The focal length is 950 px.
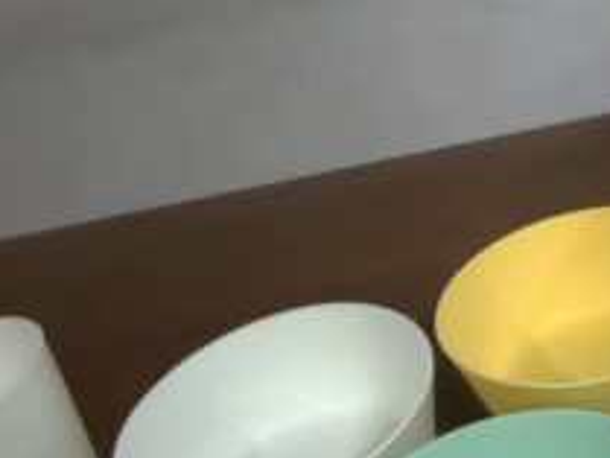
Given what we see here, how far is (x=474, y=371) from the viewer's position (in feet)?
1.11

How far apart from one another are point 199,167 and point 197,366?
0.31 meters

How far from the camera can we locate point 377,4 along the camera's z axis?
0.60 metres

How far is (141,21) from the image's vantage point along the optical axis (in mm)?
648

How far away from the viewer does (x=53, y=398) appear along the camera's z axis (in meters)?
0.38

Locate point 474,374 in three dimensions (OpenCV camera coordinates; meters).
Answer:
(0.061, 0.053, 0.339)

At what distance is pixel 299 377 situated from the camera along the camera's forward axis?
1.339 ft

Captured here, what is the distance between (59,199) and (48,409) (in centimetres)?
36.8

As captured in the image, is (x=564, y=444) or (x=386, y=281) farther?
(x=386, y=281)

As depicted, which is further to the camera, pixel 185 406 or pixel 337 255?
pixel 337 255

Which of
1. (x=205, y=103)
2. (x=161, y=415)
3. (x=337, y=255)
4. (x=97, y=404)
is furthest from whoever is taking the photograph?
(x=205, y=103)

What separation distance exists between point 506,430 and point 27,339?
191 mm

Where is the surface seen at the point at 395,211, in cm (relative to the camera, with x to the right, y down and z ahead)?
(5.5, -1.1, 57.7)

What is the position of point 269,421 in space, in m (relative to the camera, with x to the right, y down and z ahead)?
(-0.013, 0.080, 0.407)

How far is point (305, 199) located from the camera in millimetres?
639

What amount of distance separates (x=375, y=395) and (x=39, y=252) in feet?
1.24

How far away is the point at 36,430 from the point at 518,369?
0.599 feet

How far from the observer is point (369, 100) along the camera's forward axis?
0.64 metres

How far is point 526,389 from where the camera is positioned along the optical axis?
0.32 m

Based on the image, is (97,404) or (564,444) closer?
(564,444)

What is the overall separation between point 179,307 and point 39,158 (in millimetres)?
206

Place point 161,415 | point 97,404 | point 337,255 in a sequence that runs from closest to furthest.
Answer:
point 161,415, point 97,404, point 337,255

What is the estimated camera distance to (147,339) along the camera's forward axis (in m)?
0.54
